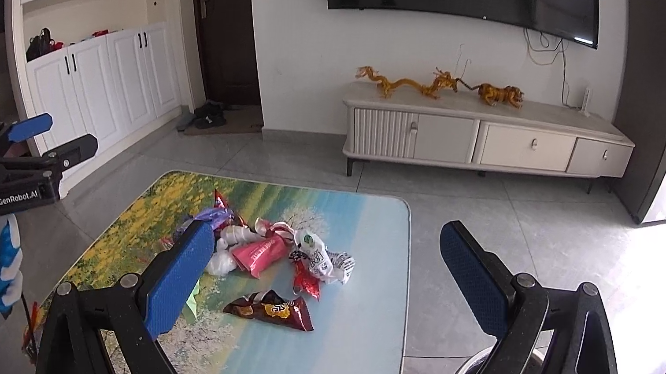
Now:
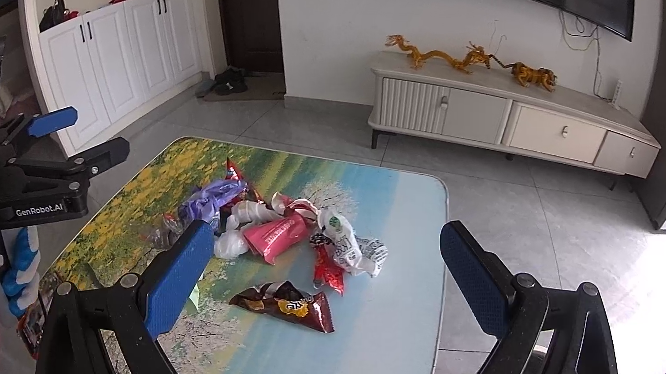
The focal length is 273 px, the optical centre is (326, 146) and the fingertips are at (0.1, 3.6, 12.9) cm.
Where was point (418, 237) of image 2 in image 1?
[382, 251]
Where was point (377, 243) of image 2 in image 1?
[346, 255]
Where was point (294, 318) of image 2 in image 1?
[279, 320]
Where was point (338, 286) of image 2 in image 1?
[315, 292]
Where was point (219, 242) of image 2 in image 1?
[212, 261]
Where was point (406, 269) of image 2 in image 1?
[373, 278]
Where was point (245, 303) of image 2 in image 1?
[237, 310]
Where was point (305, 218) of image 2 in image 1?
[283, 238]
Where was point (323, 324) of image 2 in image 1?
[303, 324]
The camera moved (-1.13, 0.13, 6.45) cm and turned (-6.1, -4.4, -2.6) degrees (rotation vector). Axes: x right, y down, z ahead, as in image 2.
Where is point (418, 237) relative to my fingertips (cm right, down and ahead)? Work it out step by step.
Same point in image 1: (382, 251)
Lens distortion: too large to triangulate
Depth ~ 33.7 cm
Right of the camera ~ 12.3 cm
Down from the camera ~ 12.3 cm
From the fingertips = (right, down, depth) - fingertips = (12.3, 12.3, 33.7) - (0.1, 3.6, 12.9) = (12.2, 8.7, 20.8) cm
If I closed now, would that point be between the fingertips? no
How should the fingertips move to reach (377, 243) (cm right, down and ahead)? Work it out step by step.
Same point in image 1: (346, 255)
Lens distortion: too large to triangulate
Depth ~ 30.3 cm
Right of the camera ~ 6.0 cm
Down from the camera ~ 11.5 cm
From the fingertips = (right, down, depth) - fingertips = (6.0, 11.5, 30.3) - (0.1, 3.6, 12.9) = (5.9, 7.9, 17.4) cm
If I closed now, would that point be between the fingertips? no
